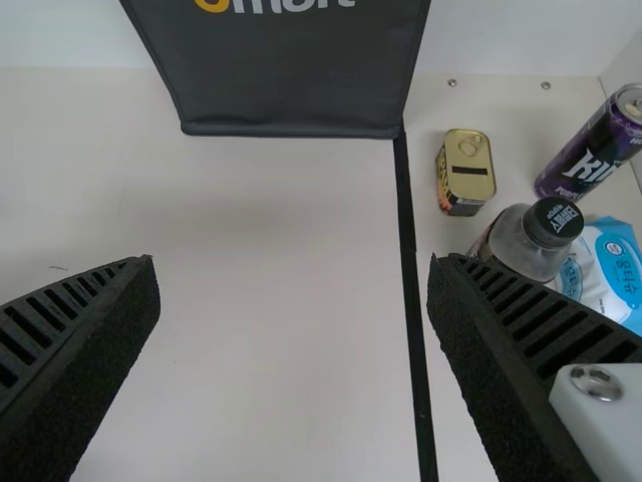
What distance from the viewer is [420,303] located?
448mm

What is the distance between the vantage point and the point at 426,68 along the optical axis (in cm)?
59.6

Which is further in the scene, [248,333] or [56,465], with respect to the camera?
[248,333]

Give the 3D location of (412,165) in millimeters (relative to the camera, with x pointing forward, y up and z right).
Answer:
(526, 101, 121)

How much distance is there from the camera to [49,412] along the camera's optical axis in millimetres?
66

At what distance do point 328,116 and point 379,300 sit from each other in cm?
24.6

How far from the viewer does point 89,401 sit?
7.7cm

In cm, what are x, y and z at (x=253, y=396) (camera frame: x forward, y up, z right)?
(40.5, -16.0, -7.1)

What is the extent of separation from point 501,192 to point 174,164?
0.432 metres

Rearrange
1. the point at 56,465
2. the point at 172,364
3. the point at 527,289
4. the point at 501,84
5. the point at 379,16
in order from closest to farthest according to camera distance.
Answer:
the point at 56,465 < the point at 527,289 < the point at 379,16 < the point at 172,364 < the point at 501,84

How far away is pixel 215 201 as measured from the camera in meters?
0.499

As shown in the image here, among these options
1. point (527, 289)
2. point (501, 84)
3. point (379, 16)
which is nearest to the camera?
point (527, 289)

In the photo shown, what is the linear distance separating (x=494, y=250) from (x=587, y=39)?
0.416m

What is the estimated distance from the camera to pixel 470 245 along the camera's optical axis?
0.481m

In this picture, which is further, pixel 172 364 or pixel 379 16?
pixel 172 364

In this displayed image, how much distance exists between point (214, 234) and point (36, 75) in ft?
1.299

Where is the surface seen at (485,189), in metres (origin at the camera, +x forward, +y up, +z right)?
(0.460, 0.060, 0.191)

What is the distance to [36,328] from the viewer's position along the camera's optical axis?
3.09 inches

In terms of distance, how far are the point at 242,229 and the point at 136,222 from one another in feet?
0.433

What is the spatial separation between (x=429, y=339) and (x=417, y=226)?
0.139 m

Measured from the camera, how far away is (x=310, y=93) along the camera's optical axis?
18.95 inches

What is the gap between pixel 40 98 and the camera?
1.860 ft
